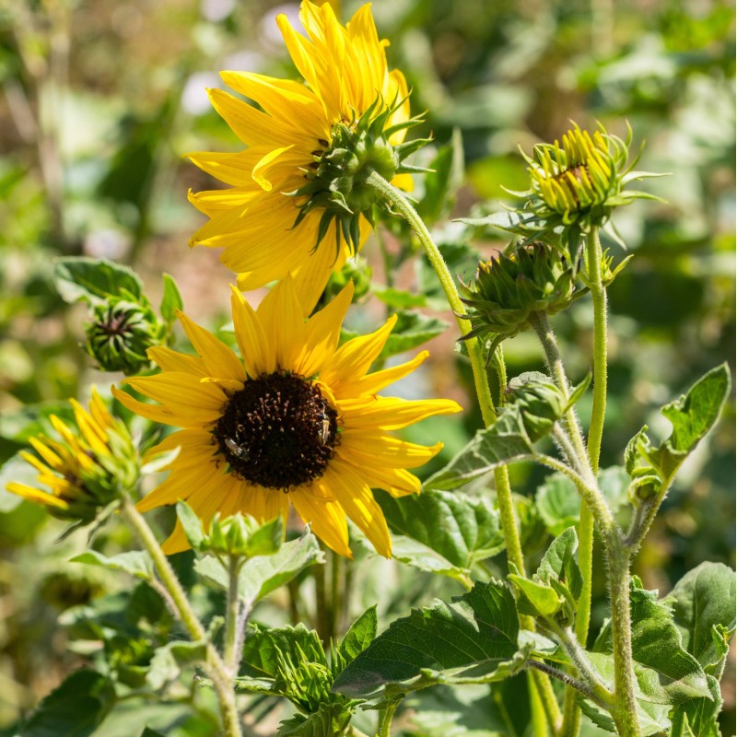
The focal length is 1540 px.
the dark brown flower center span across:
3.3 centimeters
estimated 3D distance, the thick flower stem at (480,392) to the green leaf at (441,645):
6.7 centimeters
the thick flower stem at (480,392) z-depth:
41.0 centimeters
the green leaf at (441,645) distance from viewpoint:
39.2 centimeters
